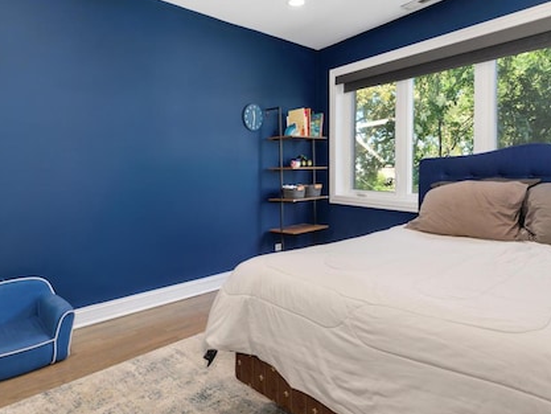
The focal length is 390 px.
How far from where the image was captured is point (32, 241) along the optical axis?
2559mm

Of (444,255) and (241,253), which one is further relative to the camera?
(241,253)

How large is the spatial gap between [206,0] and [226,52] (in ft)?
1.92

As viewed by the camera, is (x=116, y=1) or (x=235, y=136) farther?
(x=235, y=136)

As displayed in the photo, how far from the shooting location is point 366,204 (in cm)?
415

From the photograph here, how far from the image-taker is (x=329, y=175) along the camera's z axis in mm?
4515

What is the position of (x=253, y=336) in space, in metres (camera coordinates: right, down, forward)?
(-0.11, 0.55, 1.73)

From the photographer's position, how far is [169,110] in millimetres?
3246

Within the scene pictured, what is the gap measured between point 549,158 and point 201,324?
2731 mm

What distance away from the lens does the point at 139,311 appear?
3.17 metres

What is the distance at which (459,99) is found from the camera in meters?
3.50

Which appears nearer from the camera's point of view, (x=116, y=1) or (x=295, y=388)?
(x=295, y=388)

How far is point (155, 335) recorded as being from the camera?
2.75 meters

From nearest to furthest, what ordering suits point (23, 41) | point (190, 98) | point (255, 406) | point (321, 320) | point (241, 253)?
1. point (321, 320)
2. point (255, 406)
3. point (23, 41)
4. point (190, 98)
5. point (241, 253)

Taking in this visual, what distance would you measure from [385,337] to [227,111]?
286 centimetres

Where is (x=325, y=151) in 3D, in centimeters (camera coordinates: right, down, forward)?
(57, -67, 456)

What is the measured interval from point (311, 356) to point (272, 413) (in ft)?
2.06

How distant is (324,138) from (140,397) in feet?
10.4

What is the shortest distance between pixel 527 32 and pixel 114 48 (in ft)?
10.3

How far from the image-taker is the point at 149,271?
3.26 meters

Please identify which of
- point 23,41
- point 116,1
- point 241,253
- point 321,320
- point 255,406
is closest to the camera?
point 321,320

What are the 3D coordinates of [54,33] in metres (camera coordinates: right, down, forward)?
(-1.59, -1.24, 2.52)

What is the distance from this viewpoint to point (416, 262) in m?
1.90
